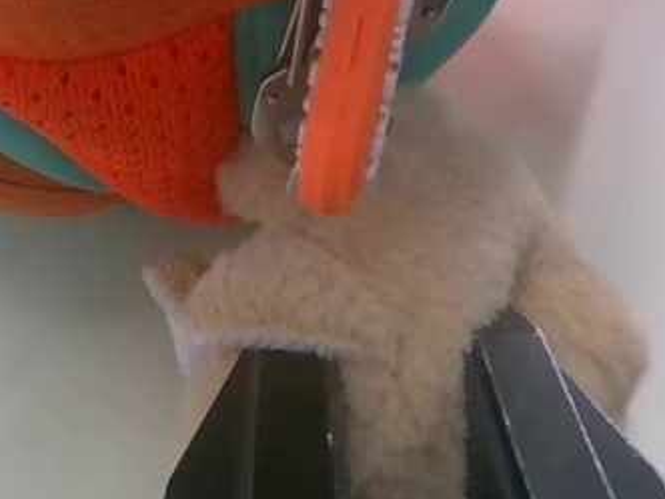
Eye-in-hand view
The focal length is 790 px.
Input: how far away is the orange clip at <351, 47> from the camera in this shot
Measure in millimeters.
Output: 67mm
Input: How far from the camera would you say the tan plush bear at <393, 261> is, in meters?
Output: 0.083m
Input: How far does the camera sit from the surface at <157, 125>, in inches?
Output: 3.6in
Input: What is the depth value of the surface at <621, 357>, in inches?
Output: 3.9in
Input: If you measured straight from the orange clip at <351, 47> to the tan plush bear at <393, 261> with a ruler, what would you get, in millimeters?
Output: 25mm
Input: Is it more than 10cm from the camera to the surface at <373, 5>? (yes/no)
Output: No
